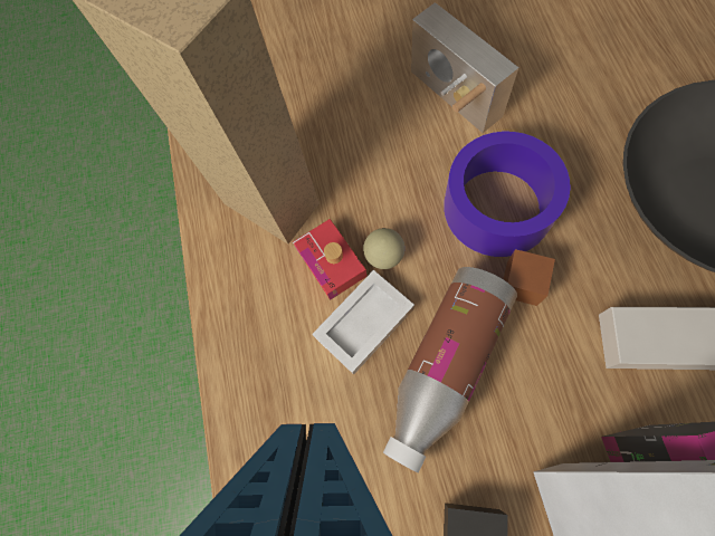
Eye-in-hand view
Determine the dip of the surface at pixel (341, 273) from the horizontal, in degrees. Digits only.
0

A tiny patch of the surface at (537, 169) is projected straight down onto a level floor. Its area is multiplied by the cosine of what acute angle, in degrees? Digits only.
90

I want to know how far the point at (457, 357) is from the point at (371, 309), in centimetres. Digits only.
9.4

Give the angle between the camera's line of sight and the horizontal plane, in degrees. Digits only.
70

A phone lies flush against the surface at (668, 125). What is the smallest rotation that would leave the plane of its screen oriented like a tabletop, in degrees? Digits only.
42

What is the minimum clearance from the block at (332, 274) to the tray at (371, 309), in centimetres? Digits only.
0.5

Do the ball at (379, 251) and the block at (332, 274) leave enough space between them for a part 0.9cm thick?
No

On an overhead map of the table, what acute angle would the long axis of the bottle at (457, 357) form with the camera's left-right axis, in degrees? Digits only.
61

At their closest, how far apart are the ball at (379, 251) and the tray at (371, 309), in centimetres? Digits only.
0.3

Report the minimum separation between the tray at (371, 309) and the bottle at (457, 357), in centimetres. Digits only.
2.1

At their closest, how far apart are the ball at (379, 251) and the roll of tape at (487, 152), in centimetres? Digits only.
4.8

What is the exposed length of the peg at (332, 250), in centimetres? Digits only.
1.2

